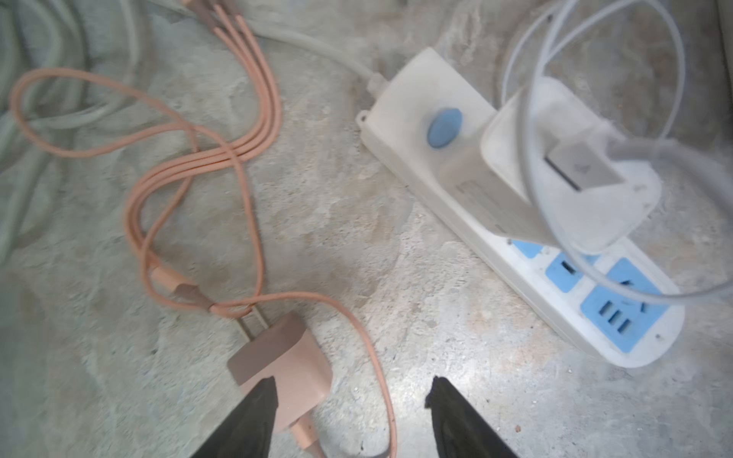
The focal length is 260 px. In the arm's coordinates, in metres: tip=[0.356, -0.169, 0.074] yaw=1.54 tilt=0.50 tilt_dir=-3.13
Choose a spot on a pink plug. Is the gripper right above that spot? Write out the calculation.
Pink plug: pixel (285, 357)
Going straight down, the gripper lands at: (354, 332)
Offset right in the picture: about -0.036 m
Offset up in the picture: about -0.005 m
Picture right, in the arm's axes = (cos(yaw), sin(yaw)) = (cos(1.54), sin(1.54)) = (0.031, 1.000)
Picture up, in the arm's axes = (-sin(yaw), cos(yaw)) = (-1.000, 0.031)
Move = offset right * picture right + offset up * picture up = -0.036 * (0.031, 1.000) + (-0.005) * (-1.000, 0.031) = (0.004, -0.036) m
Goal = tip + move = (0.356, -0.169) + (0.004, -0.036) = (0.360, -0.205) m
Distance to move = sqrt(0.004^2 + (-0.036)^2) = 0.036 m
Lined up (within 0.02 m)? 0.036 >= 0.02, so no
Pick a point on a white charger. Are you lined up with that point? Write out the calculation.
White charger: pixel (554, 178)
Going straight down, the gripper lands at: (354, 332)
Offset right in the picture: about 0.056 m
Offset up in the picture: about 0.066 m
Picture right, in the arm's axes = (cos(yaw), sin(yaw)) = (cos(1.54), sin(1.54)) = (0.031, 1.000)
Picture up, in the arm's axes = (-sin(yaw), cos(yaw)) = (-1.000, 0.031)
Move = offset right * picture right + offset up * picture up = 0.056 * (0.031, 1.000) + 0.066 * (-1.000, 0.031) = (-0.064, 0.058) m
Goal = tip + move = (0.356, -0.169) + (-0.064, 0.058) = (0.292, -0.111) m
Distance to move = sqrt((-0.064)^2 + 0.058^2) = 0.086 m
Lined up (within 0.02 m)? 0.086 >= 0.02, so no
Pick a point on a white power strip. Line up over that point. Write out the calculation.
White power strip: pixel (618, 316)
Going straight down, the gripper lands at: (354, 332)
Offset right in the picture: about 0.136 m
Offset up in the picture: about 0.016 m
Picture right, in the arm's axes = (cos(yaw), sin(yaw)) = (cos(1.54), sin(1.54)) = (0.031, 1.000)
Picture up, in the arm's axes = (-sin(yaw), cos(yaw)) = (-1.000, 0.031)
Move = offset right * picture right + offset up * picture up = 0.136 * (0.031, 1.000) + 0.016 * (-1.000, 0.031) = (-0.012, 0.136) m
Goal = tip + move = (0.356, -0.169) + (-0.012, 0.136) = (0.344, -0.033) m
Distance to move = sqrt((-0.012)^2 + 0.136^2) = 0.137 m
Lined up before the move (within 0.02 m)? 0.137 >= 0.02, so no
